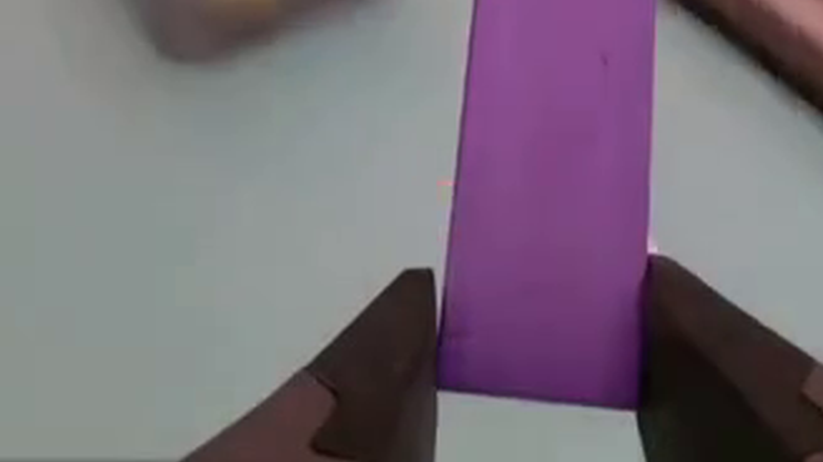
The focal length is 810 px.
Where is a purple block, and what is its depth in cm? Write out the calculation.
Pixel: (550, 182)
Edge pixels: (462, 119), (650, 135)
Span in pixels = sqrt((650 - 462)**2 + (135 - 119)**2) = 189 px
Physical span ~ 2.4 cm
Depth = focal length * physical span / span in pixels = 810 * 2.4 / 189 = 10.3 cm
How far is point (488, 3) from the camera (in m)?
0.110
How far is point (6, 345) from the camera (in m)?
0.265
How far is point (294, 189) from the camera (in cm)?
30.5
